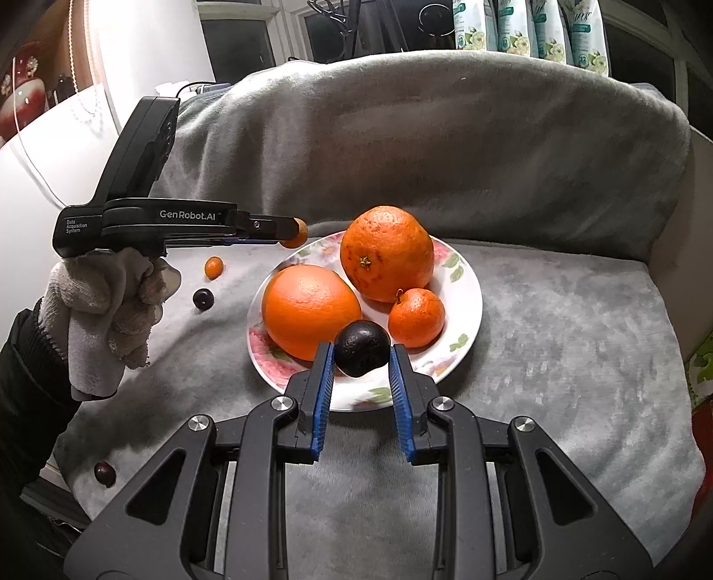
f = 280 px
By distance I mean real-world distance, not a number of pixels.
Distance, the spot at (259, 292) to the spot at (530, 129)? Roughly is fine. Tell me briefly.
Approximately 28 centimetres.
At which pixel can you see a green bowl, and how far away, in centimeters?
I'd need a view that shows the green bowl, and this one doesn't.
Does the photo show a dark round fruit? Reply YES or NO.
YES
grey blanket visible? Reply YES or NO.
YES
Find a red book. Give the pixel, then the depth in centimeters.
I can't answer that: there isn't a red book in the photo.
